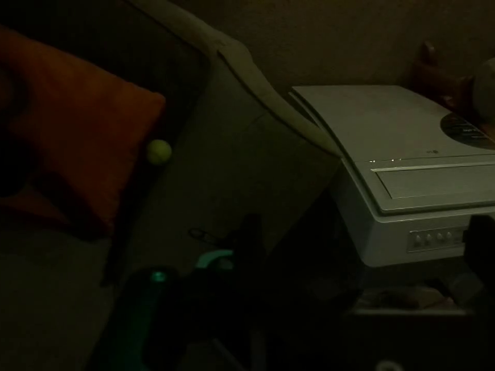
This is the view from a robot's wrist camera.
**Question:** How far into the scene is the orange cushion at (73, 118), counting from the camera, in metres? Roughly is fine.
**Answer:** 0.75 m

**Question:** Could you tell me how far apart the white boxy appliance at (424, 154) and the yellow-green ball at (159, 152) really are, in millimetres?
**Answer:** 637 mm

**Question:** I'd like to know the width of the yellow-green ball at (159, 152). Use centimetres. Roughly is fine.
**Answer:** 6 cm

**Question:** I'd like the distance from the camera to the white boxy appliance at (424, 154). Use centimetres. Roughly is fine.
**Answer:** 92 cm

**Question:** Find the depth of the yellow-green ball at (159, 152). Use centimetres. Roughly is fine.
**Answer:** 90 cm

